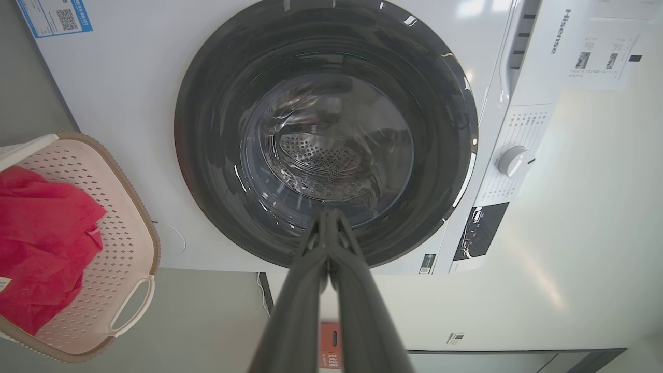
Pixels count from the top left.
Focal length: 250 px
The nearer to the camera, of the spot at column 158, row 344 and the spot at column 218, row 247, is the spot at column 218, row 247.
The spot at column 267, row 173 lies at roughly 47 centimetres from the camera.
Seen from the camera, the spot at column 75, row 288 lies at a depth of 40 centimetres.
